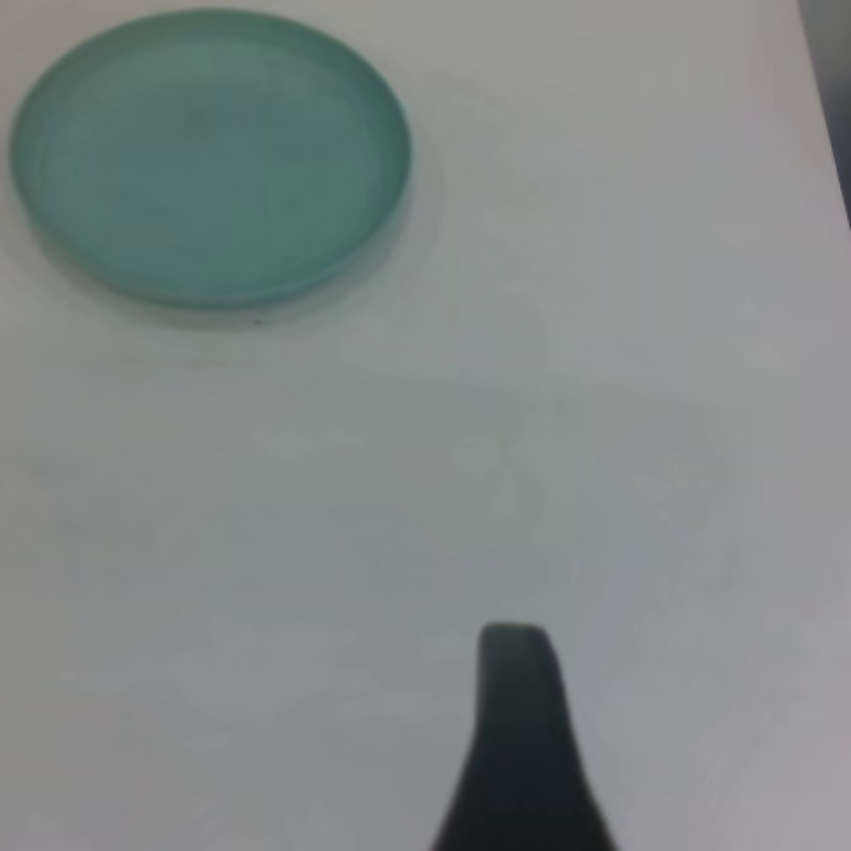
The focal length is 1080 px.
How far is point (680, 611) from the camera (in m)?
0.461
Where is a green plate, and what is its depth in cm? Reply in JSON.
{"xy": [212, 157], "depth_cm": 57.7}
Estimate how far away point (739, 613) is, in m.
0.462
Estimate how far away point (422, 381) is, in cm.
51.6
